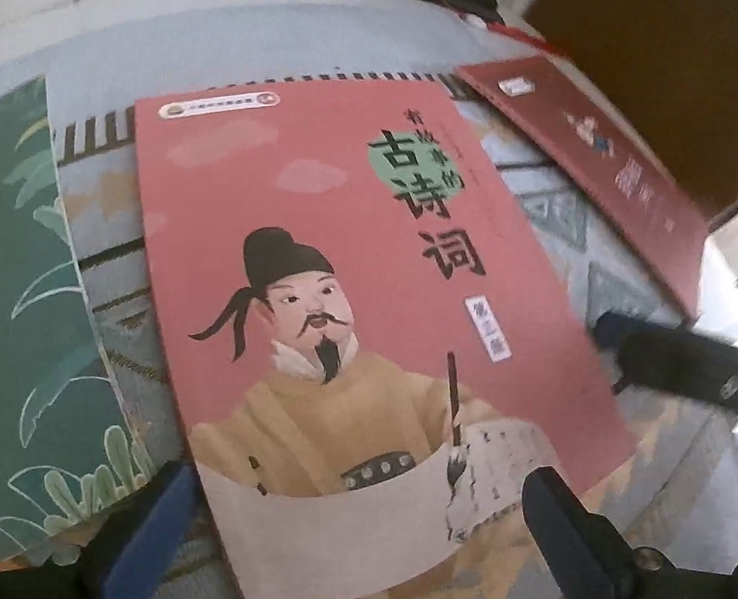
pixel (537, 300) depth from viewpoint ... 179 mm
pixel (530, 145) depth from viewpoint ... 245 mm
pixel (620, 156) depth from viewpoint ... 275 mm
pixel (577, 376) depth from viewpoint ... 167 mm
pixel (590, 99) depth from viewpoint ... 316 mm
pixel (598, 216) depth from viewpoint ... 234 mm
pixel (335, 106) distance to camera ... 198 mm
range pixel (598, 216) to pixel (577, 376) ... 122 mm
